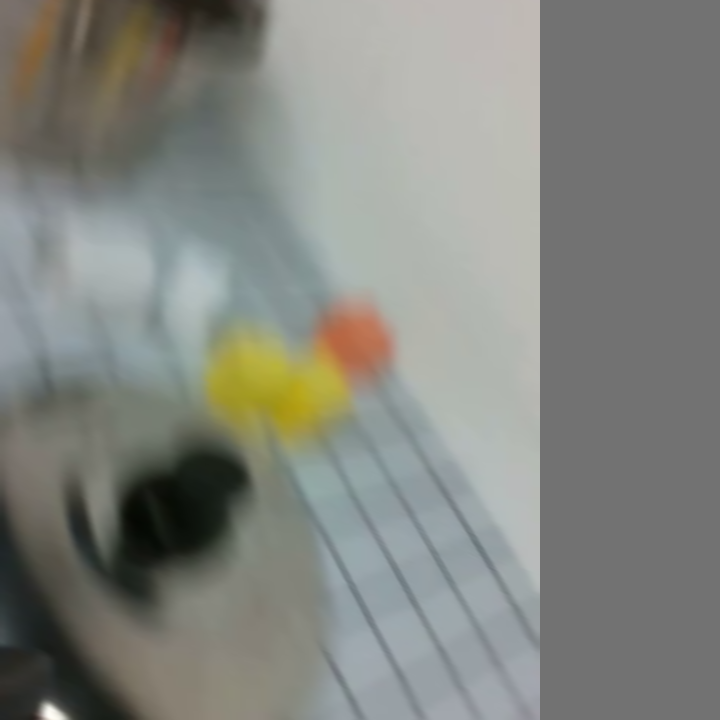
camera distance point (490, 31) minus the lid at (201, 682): 19.3 cm
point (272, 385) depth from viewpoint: 51.9 cm
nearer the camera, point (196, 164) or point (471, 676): point (471, 676)
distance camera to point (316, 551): 48.6 cm
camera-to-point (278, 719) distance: 40.4 cm
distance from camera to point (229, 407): 52.6 cm
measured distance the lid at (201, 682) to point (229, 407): 17.7 cm
